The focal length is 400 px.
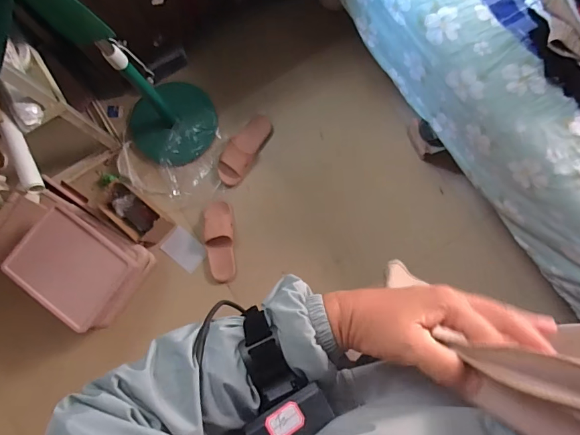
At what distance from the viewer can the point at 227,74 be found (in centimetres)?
146.7

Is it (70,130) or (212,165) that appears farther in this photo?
(70,130)

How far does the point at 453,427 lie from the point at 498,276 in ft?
3.720

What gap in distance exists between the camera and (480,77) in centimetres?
92.5

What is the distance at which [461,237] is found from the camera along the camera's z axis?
1291 millimetres

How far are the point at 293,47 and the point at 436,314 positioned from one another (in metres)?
1.394

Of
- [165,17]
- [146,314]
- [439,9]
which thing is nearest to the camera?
[439,9]

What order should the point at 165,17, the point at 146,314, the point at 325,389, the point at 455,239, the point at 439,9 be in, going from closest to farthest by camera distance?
the point at 325,389
the point at 439,9
the point at 165,17
the point at 455,239
the point at 146,314

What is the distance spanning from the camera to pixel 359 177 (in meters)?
1.421

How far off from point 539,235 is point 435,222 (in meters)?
0.352

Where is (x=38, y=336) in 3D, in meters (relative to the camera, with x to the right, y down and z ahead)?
(-0.926, 0.440, 1.491)

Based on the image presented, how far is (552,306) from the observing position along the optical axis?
1.170 metres

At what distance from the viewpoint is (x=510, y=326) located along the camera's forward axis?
12.13 inches

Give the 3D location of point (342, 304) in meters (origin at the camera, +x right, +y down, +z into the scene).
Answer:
(0.042, 0.069, 0.323)

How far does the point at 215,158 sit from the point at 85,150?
0.619 m

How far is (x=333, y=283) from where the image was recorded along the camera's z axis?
1321 mm

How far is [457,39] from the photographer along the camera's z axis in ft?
3.047

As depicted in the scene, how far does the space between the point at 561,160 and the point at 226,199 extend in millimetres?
921

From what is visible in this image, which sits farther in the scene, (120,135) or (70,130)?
(70,130)

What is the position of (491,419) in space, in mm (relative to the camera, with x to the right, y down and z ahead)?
(136, 136, 273)

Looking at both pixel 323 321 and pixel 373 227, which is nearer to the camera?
pixel 323 321

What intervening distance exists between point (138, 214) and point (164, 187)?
0.588 feet

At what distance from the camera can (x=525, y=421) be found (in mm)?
253
